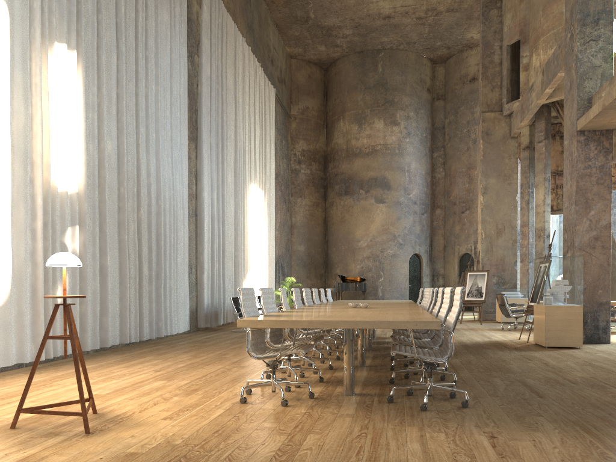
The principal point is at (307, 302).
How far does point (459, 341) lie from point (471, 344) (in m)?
0.56

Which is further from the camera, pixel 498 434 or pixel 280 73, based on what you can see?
pixel 280 73

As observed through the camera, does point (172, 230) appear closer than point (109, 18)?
No

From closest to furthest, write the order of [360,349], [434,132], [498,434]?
[498,434]
[360,349]
[434,132]

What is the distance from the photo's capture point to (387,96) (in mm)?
23284

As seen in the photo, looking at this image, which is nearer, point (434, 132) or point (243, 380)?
point (243, 380)

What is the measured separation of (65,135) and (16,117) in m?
0.93

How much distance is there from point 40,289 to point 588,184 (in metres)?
9.16

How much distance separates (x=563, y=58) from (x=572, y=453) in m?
10.7

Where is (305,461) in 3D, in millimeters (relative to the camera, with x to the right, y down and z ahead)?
(-16, 927, 3076)

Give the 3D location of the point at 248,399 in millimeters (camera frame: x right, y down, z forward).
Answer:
(-543, 885, 4843)

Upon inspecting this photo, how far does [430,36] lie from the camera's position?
2209 cm

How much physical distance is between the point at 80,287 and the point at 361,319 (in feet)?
17.2

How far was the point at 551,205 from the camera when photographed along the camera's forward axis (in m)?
18.3

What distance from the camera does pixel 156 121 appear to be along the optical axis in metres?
10.3

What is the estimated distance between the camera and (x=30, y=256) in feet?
22.4

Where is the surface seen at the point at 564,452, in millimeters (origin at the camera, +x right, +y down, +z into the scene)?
(1568, 918, 3231)

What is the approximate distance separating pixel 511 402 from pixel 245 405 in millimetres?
2336

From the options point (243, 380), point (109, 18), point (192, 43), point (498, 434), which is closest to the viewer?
point (498, 434)

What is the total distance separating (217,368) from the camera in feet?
22.1

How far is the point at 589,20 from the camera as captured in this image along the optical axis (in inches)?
373

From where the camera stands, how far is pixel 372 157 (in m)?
23.4

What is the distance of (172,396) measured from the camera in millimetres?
4962
